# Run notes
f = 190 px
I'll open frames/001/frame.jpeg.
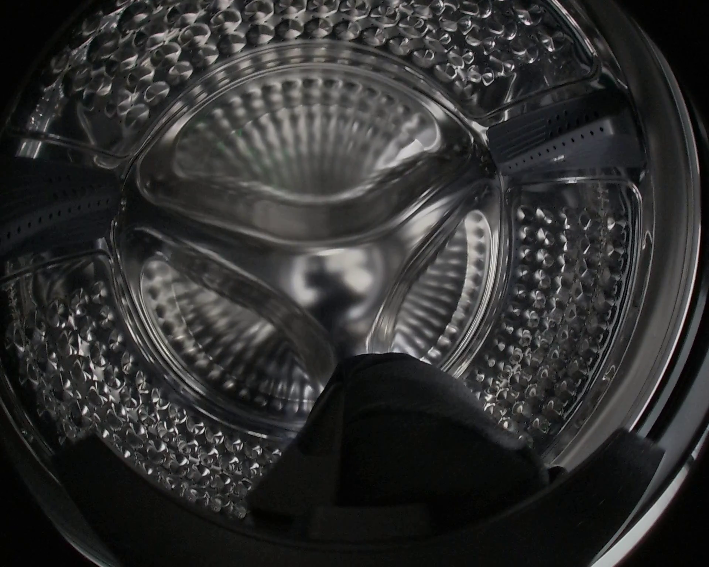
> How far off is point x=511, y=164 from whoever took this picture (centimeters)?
approx. 14.4 cm
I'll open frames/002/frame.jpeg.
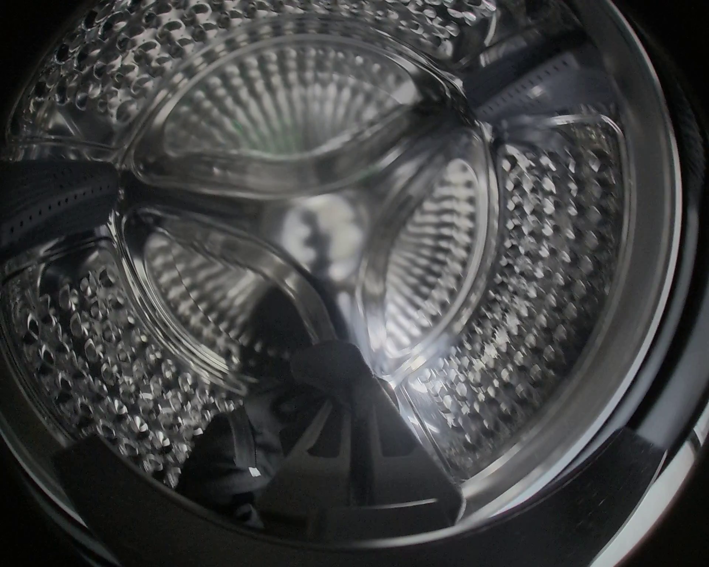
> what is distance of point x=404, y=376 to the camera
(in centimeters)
approx. 28.8 cm
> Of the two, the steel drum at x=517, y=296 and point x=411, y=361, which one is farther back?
point x=411, y=361
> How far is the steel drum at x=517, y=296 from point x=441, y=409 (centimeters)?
approx. 18.6 cm
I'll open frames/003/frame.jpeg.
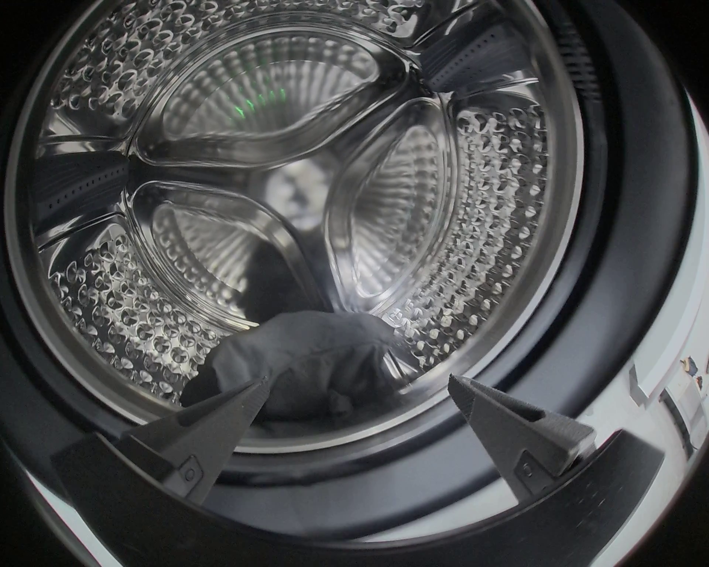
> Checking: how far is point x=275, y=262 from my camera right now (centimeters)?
approx. 27.5 cm
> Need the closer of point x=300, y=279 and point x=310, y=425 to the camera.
point x=310, y=425
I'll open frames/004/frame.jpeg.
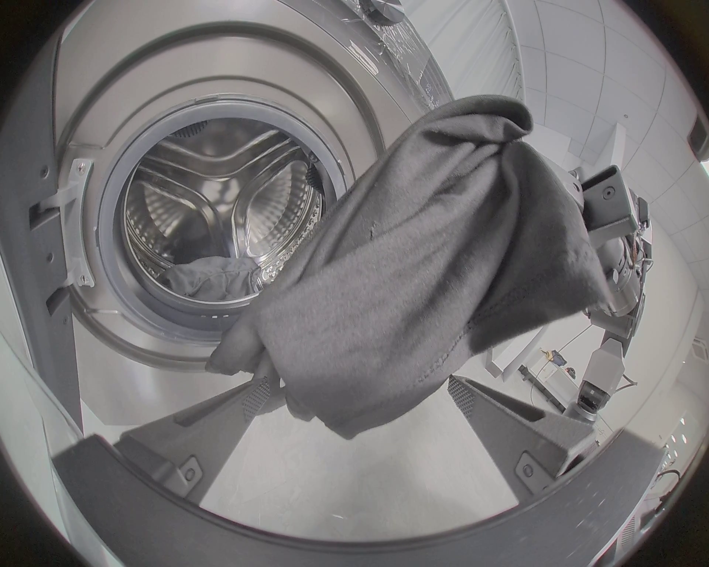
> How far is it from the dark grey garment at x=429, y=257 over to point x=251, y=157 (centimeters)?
approx. 47.2 cm
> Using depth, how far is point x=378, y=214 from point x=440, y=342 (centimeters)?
approx. 6.3 cm
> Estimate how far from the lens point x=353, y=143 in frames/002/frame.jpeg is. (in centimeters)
approx. 15.6 cm
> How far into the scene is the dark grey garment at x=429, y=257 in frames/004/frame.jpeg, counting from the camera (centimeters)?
approx. 8.1 cm
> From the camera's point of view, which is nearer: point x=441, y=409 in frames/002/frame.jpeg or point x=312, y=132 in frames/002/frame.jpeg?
point x=312, y=132 in frames/002/frame.jpeg
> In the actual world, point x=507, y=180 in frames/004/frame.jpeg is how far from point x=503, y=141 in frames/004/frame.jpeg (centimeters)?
approx. 2.8 cm
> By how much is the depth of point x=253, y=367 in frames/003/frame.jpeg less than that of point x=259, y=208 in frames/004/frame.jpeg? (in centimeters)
26.9 cm
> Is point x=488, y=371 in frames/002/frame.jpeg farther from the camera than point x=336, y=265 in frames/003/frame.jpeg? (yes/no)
no
